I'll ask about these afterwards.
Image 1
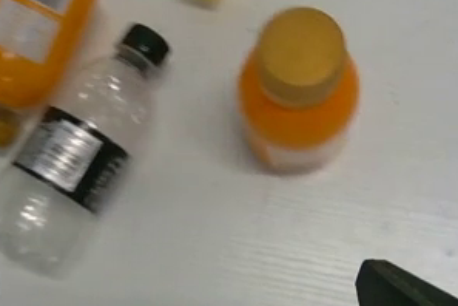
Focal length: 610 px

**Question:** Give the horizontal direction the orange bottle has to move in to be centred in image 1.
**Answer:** right

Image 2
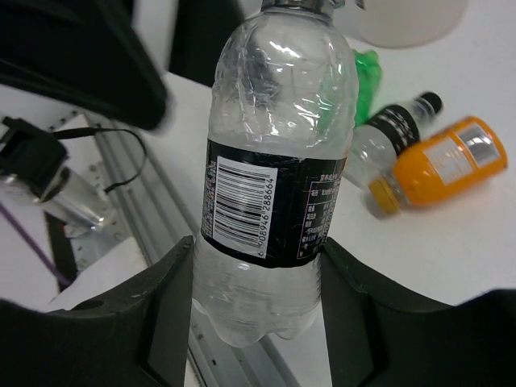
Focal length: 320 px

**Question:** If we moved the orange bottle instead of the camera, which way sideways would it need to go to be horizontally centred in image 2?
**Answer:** left

